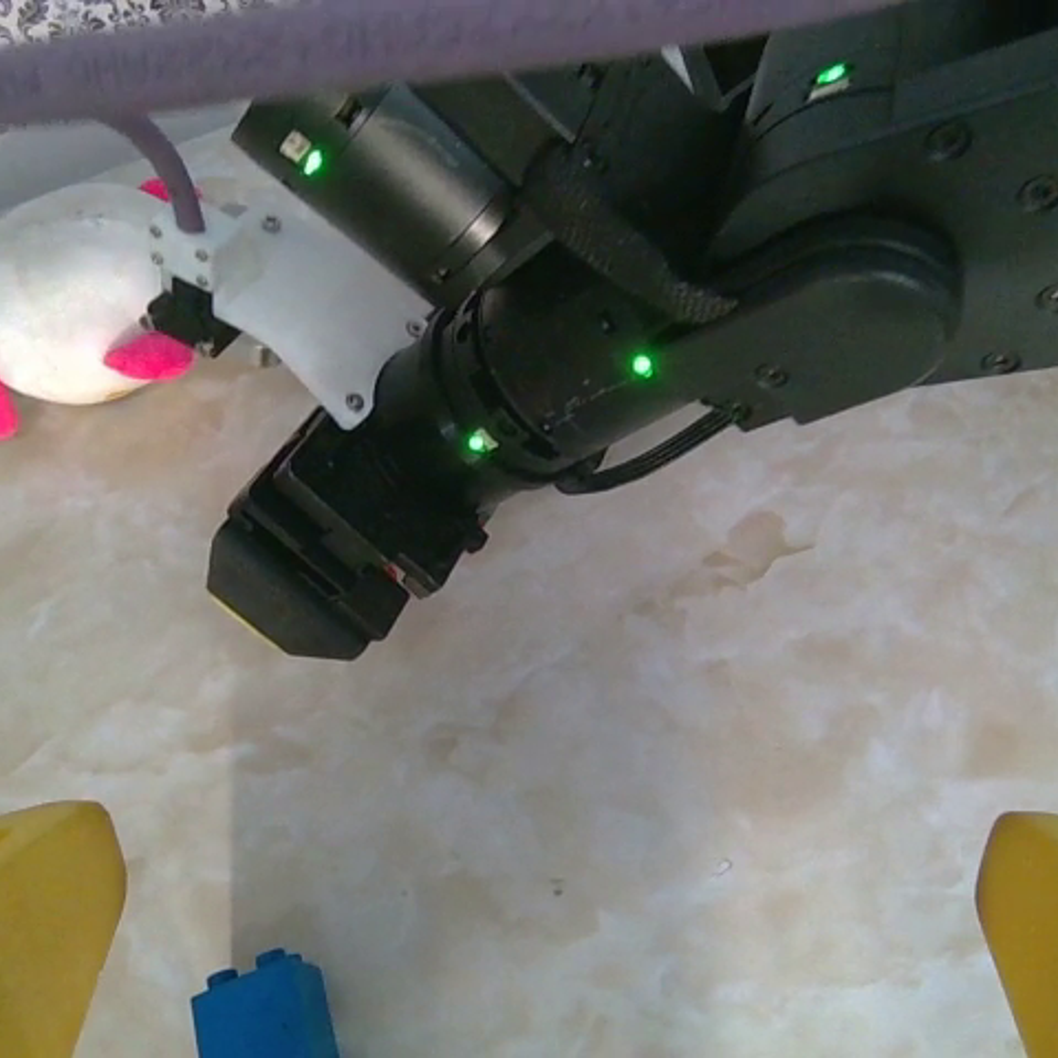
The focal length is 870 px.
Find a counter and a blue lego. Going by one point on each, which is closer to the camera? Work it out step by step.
Counter: at (776, 728), depth ≈ 32.0 cm
Blue lego: at (265, 1012), depth ≈ 25.8 cm
Depths: 25.8 < 32.0
Answer: blue lego
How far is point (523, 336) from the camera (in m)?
0.214
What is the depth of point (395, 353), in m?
0.268
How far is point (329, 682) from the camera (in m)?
0.347
